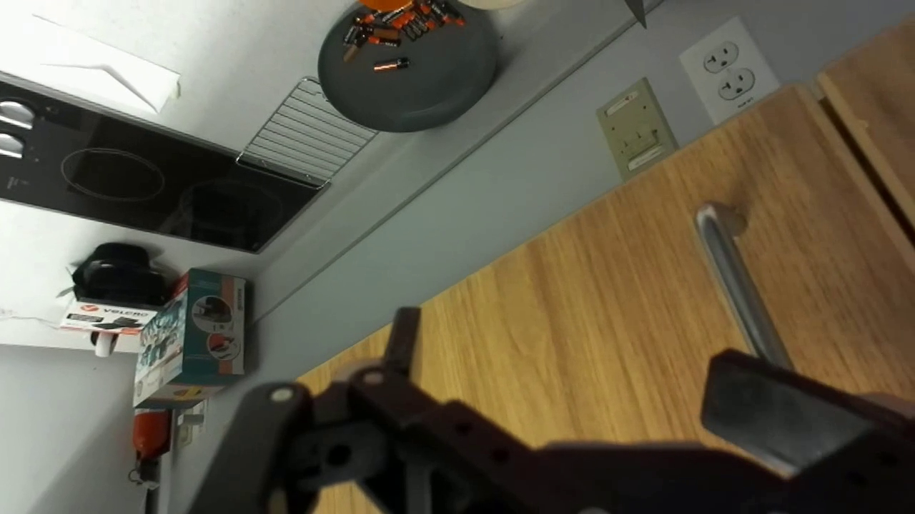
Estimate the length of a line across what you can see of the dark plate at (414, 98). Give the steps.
Real size ≈ 25.8 cm
Edge pixels: (319, 74), (496, 61)
Size in the image = sqrt((496 - 319)^2 + (74 - 61)^2) = 177 px
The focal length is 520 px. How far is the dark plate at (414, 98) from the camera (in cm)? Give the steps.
Depth = focal length * real size / size in the image = 520 * 25.8 / 177 = 75.8 cm
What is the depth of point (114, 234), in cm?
103.0
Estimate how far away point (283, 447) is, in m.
0.094
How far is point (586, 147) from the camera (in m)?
0.680
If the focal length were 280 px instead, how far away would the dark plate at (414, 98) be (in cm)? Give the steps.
Depth = focal length * real size / size in the image = 280 * 25.8 / 177 = 40.8 cm
